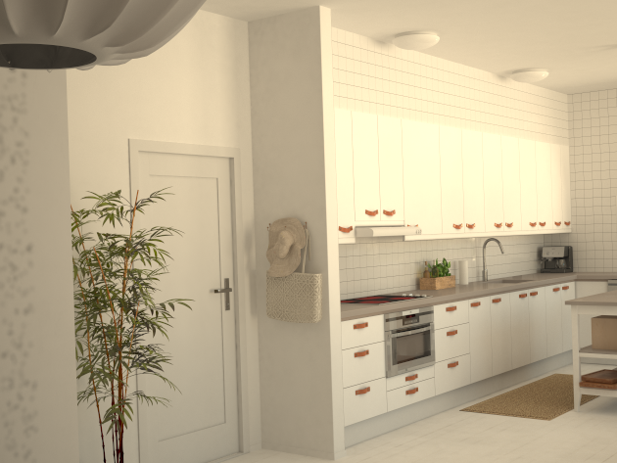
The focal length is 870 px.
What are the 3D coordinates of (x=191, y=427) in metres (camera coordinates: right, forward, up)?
(-0.73, 5.43, -1.23)

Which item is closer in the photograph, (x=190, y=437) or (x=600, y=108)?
(x=190, y=437)

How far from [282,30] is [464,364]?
10.2ft

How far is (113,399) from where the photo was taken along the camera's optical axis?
4.45 meters

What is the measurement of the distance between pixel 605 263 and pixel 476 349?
2.91 meters

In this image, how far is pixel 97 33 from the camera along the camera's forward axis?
3.20 feet

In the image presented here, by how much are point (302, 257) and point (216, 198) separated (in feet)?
2.23

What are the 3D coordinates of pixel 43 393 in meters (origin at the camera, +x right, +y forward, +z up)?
(-0.76, 2.50, -0.47)

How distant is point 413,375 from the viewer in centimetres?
643

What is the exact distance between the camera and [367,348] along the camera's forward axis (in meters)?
5.95

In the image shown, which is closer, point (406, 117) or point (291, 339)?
point (291, 339)

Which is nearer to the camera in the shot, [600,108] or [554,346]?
[554,346]

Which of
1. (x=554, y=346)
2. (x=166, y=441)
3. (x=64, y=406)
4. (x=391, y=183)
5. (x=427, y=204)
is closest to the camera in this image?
(x=64, y=406)

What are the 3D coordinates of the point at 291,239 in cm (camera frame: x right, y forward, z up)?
(-11, 561, -5)

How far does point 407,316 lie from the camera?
20.9ft

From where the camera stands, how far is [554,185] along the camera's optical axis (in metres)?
9.27

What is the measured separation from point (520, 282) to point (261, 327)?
358cm

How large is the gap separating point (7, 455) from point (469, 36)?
510cm

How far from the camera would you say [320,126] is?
5.54m

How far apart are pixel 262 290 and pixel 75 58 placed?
4.73 m

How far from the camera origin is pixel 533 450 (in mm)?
5596

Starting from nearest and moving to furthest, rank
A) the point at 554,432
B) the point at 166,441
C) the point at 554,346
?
the point at 166,441 → the point at 554,432 → the point at 554,346

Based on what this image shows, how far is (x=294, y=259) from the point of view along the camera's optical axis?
220 inches
